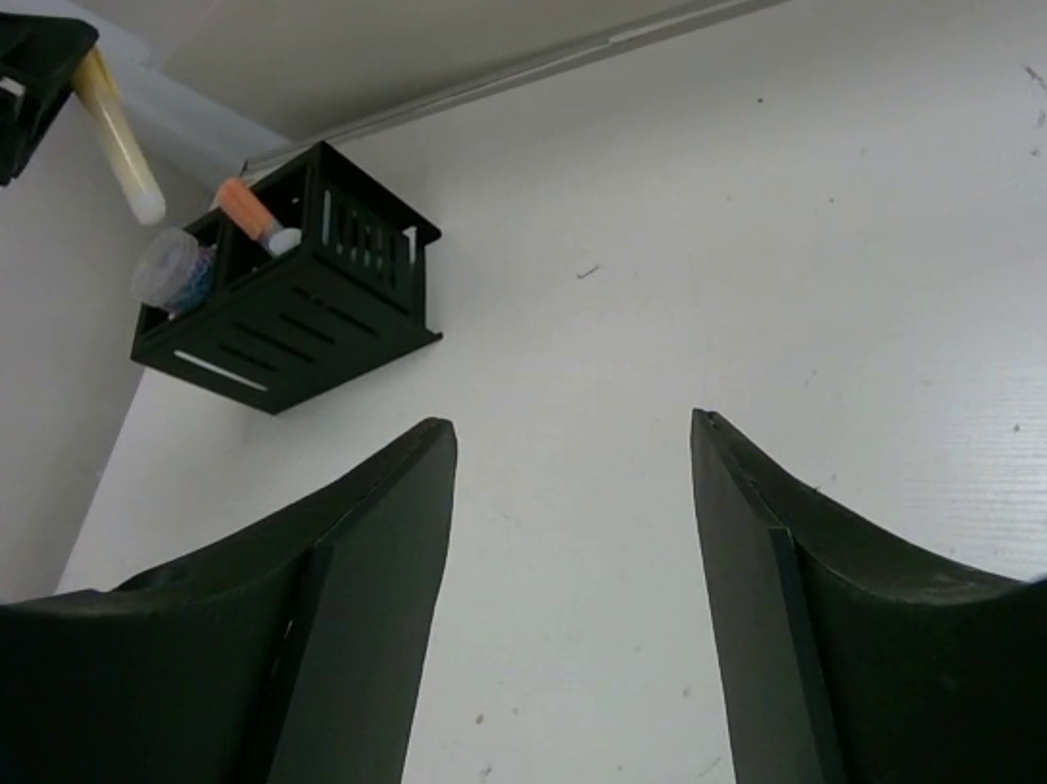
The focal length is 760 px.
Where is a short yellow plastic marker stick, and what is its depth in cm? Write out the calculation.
Pixel: (93, 85)
Edge pixels: (82, 62), (157, 222)
Span in the image = √((157 − 82)² + (222 − 62)²) = 177 px
Actual span ≈ 9.2 cm
Depth = focal length × actual span / span in the image = 760 × 9.2 / 177 = 39.5 cm
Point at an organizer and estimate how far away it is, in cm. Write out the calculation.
Pixel: (291, 325)
Edge pixels: (167, 374), (420, 216)
Span in the image = √((420 − 167)² + (374 − 216)²) = 298 px
Actual span ≈ 22.4 cm
Depth = focal length × actual span / span in the image = 760 × 22.4 / 298 = 57.1 cm
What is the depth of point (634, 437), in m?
0.45
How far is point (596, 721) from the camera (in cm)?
39.0
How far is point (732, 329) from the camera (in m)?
0.45
